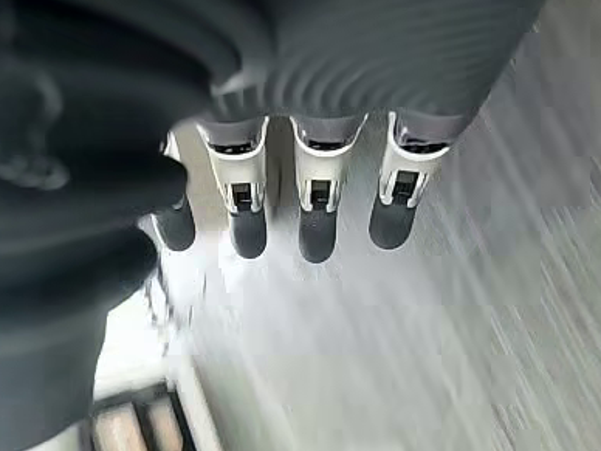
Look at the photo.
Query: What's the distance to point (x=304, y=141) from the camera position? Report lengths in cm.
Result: About 12.6 centimeters from the camera.
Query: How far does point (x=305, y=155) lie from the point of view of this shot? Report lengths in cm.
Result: Estimated at 13.5 centimeters.
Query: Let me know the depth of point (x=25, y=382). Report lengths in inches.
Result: I'd say 1.9 inches.
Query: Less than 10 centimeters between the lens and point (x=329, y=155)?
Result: No
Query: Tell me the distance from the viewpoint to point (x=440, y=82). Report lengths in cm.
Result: It's roughly 8.1 centimeters from the lens.
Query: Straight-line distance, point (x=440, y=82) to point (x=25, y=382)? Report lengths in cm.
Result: I get 7.1 centimeters.
